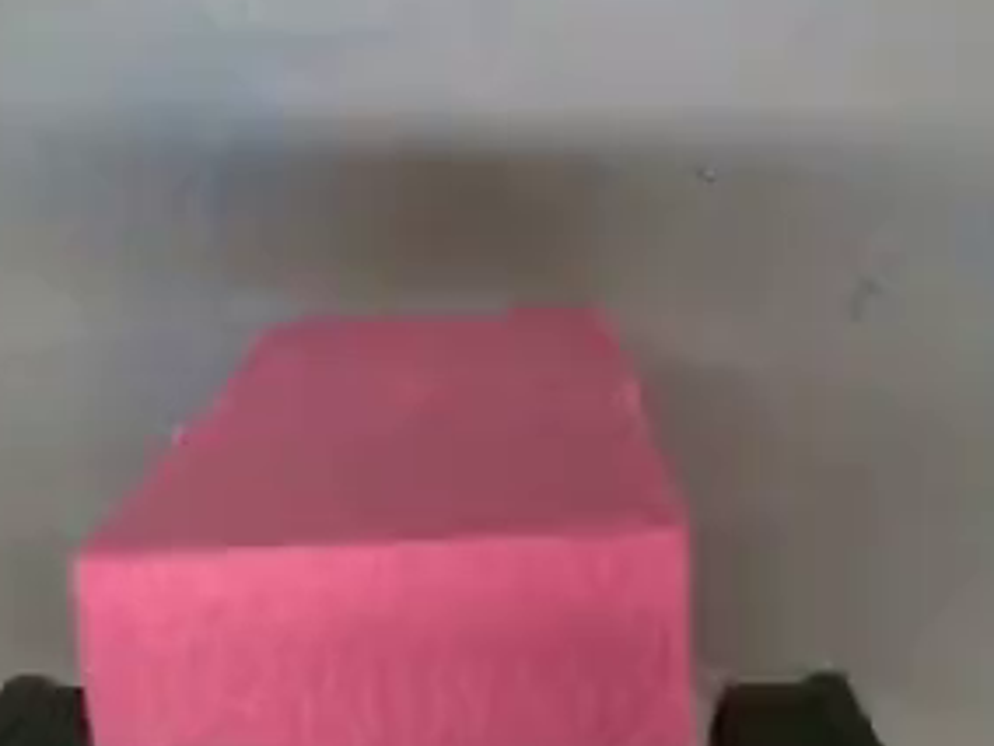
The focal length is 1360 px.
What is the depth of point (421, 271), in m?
0.25
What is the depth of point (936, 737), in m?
0.27
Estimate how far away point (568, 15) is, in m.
0.24
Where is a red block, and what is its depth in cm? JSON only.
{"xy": [407, 726], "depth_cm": 11.6}
